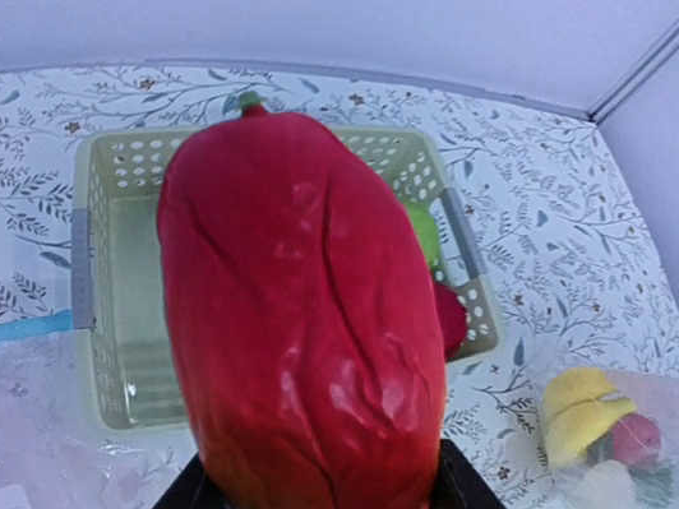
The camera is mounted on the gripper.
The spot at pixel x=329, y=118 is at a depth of 461 millimetres.
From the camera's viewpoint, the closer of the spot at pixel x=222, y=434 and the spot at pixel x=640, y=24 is the spot at pixel x=222, y=434.
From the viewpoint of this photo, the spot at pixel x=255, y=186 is 67 millimetres away.
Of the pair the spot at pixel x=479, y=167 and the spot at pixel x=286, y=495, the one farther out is the spot at pixel x=479, y=167.
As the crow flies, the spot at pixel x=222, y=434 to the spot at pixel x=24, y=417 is 295 millimetres.
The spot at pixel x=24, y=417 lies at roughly 247 millimetres from the camera.
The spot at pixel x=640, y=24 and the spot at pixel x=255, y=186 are 752 millimetres apart.
